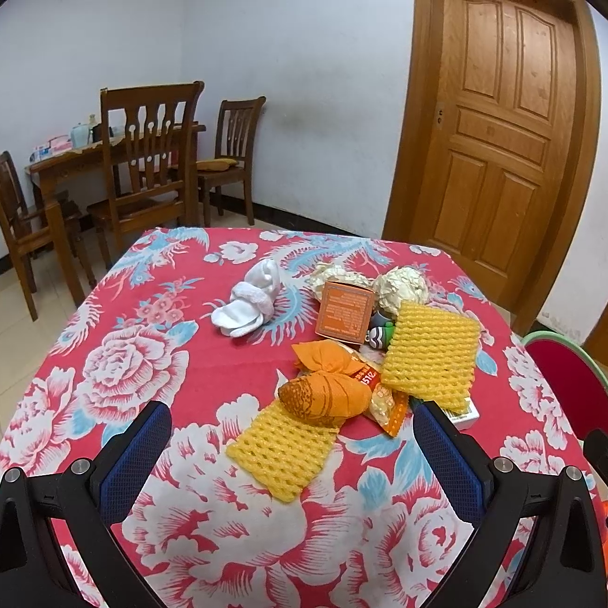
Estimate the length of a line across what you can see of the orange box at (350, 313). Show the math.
Real size ≈ 4.4 cm
Endpoints: (320, 308), (370, 317)
Apparent size = √((370 - 320)² + (317 - 308)²) = 51 px
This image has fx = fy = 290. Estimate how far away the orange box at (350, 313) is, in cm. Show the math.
Distance from the camera = focal length × real size / apparent size = 290 × 4.4 / 51 = 25.0 cm
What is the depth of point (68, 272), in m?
0.96
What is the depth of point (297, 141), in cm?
154.9
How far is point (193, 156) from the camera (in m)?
1.16
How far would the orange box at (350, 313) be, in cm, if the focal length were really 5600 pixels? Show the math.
Distance from the camera = focal length × real size / apparent size = 5600 × 4.4 / 51 = 483.1 cm
